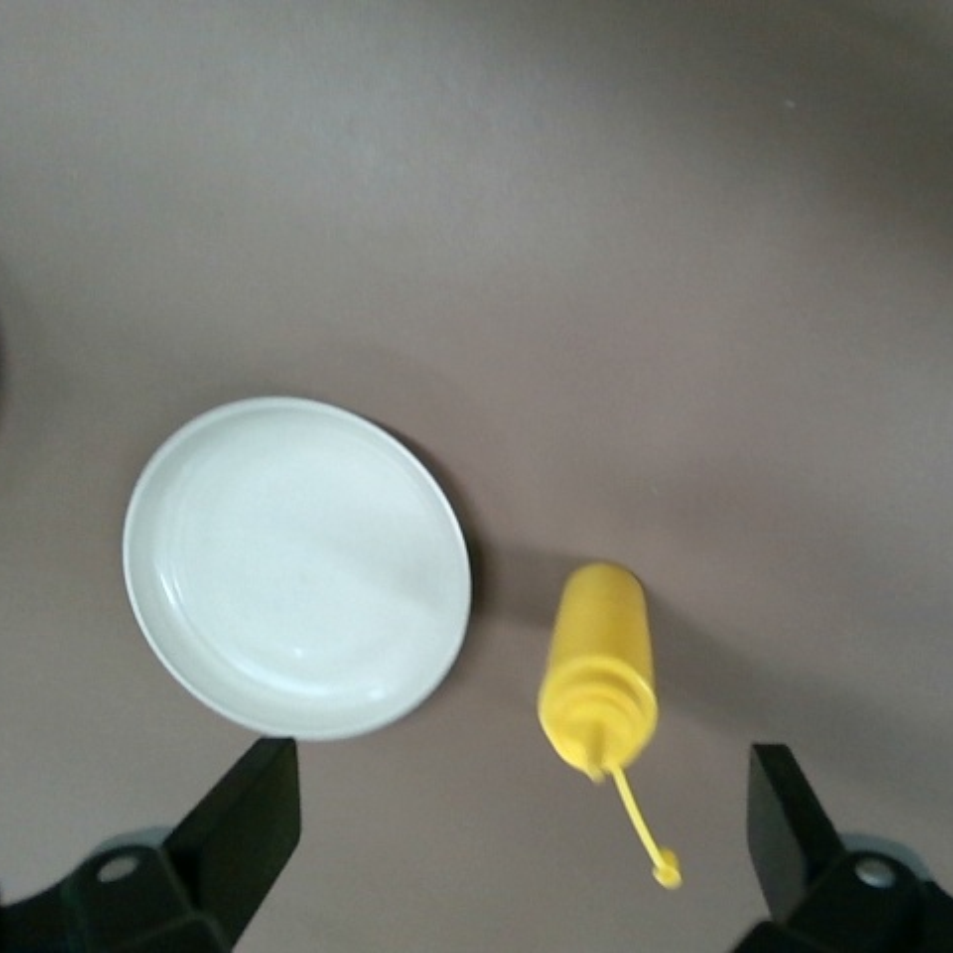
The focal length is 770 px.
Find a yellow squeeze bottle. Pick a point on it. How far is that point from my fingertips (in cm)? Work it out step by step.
Where the fingertips would meet: pixel (532, 759), depth ≈ 16.4 cm
Yellow squeeze bottle: pixel (598, 699), depth ≈ 29.8 cm
Ahead = object depth − fingertip depth = 29.8 − 16.4 = 13.4 cm
Right of the fingertips ≈ 1.7 cm
Down from the fingertips ≈ 2.6 cm
Straight-line distance = √(ahead² + right² + down²) = √(13.4² + 1.7² + 2.6²) = 13.8 cm
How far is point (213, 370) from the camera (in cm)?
43.1
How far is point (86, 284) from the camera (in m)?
0.42
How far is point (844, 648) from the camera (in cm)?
44.5
